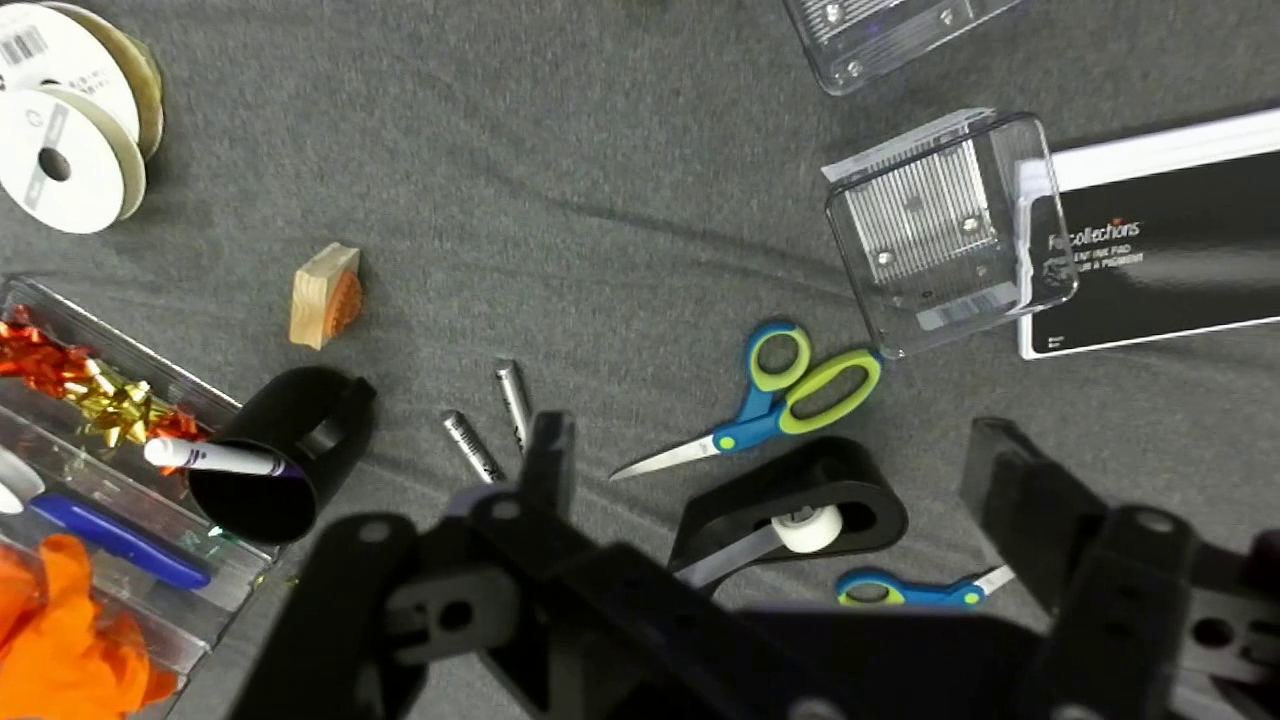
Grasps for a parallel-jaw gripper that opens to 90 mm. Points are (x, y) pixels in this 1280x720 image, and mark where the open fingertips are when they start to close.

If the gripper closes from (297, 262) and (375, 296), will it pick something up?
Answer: Yes

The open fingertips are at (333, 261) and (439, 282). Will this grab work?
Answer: No

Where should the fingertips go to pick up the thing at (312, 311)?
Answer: [[283, 280], [387, 300]]

